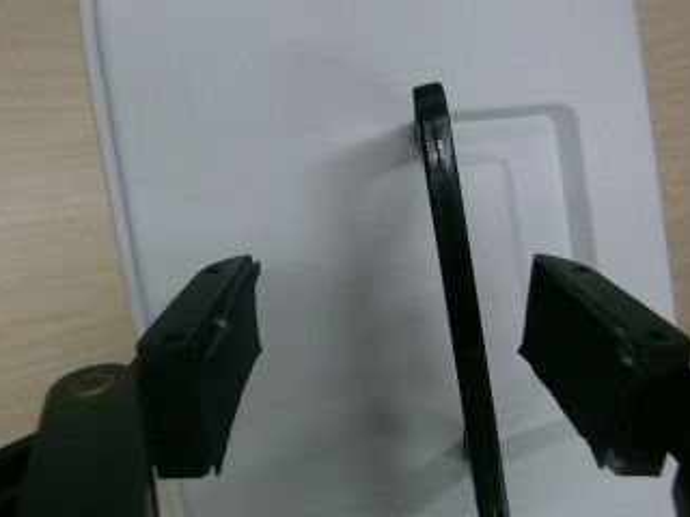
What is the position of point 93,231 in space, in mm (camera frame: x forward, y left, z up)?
(238, 129, 14)

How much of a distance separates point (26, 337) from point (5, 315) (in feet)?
0.047

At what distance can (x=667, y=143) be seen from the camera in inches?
13.78

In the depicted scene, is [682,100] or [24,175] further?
[682,100]

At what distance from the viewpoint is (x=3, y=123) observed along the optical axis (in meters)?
0.226

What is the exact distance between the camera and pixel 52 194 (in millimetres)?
233

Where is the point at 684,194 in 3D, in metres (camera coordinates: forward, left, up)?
(0.356, -0.261, 0.049)

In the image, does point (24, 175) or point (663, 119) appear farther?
point (663, 119)

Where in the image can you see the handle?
[456,300]

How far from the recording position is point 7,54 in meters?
0.225

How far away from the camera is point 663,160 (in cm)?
34.9

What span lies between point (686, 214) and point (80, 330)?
16.65 inches

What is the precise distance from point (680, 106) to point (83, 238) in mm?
420

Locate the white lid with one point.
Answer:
(322, 162)

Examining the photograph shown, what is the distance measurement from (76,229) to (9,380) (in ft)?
0.265

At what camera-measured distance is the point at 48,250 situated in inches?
9.16

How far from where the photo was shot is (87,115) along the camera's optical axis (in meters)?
0.236

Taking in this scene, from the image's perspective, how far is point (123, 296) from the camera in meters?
0.243
